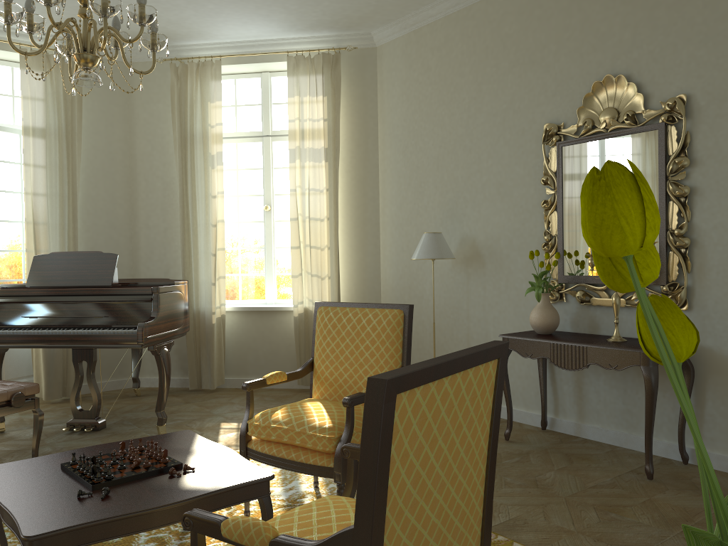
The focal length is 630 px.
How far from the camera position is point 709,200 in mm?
3883

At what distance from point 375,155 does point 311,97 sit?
858mm

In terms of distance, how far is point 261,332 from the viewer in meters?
6.63

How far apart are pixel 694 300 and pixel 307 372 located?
2465 mm

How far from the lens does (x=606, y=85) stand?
4389 mm

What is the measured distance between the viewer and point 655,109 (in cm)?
414

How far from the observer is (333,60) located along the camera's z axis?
627cm

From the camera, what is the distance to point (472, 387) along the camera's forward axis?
166 cm

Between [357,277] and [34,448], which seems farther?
[357,277]

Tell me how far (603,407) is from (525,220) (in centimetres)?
152

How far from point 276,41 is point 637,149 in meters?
3.86

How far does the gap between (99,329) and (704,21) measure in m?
4.57

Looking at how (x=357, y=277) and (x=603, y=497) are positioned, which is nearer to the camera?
(x=603, y=497)

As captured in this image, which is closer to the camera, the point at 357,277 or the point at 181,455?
the point at 181,455

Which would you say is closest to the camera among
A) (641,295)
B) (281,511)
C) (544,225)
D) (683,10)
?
(641,295)

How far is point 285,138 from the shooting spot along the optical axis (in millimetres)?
6859

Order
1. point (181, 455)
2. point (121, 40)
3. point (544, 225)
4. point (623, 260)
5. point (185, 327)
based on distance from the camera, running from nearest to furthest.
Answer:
point (623, 260) < point (181, 455) < point (121, 40) < point (544, 225) < point (185, 327)

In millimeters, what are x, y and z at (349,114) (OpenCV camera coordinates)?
(-149, -1628, 6460)

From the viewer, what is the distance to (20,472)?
2.55 meters

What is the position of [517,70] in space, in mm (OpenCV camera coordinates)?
(1219, -1615, 5017)

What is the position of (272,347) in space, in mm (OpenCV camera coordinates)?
(-959, 780, 6620)

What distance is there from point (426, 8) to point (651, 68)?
2.27 m

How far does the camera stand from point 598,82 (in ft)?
14.5
